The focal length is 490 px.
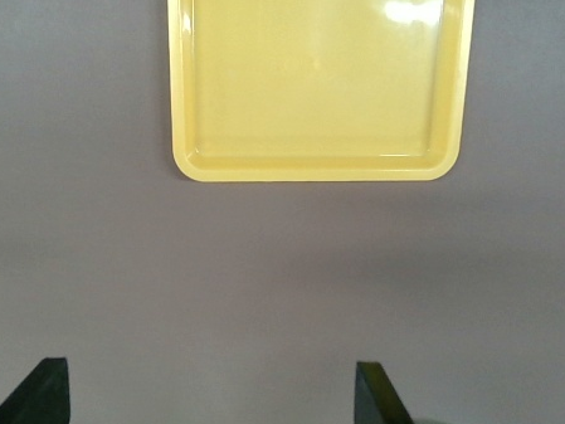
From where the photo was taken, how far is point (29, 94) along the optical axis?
539 mm

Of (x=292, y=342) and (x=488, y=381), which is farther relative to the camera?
(x=488, y=381)

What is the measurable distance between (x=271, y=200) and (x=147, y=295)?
0.201 metres

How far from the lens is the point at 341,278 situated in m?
0.642

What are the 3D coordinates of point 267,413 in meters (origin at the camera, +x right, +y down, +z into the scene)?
(-0.022, 0.281, 0.688)

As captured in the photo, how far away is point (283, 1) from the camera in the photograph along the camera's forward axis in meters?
0.541

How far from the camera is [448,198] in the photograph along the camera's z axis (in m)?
0.626

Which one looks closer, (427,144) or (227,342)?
(427,144)

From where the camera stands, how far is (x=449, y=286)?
660 mm

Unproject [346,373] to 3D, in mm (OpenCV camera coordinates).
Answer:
(87, 220, 682)

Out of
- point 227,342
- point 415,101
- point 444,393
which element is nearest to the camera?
point 415,101

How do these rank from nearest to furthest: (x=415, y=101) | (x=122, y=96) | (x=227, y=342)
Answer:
(x=122, y=96) < (x=415, y=101) < (x=227, y=342)

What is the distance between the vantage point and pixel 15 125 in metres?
0.547

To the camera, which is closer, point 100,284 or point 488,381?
point 100,284

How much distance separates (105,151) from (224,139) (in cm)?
14.4

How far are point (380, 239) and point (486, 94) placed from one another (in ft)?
0.708

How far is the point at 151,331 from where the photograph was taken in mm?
637

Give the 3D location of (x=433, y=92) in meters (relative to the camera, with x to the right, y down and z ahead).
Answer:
(0.179, -0.143, 0.588)

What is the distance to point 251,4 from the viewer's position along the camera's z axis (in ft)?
1.765

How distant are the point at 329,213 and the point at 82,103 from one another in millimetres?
324

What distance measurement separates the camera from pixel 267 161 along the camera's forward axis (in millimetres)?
584

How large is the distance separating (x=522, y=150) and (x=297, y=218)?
0.954ft

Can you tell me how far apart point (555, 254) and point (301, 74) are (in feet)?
1.346
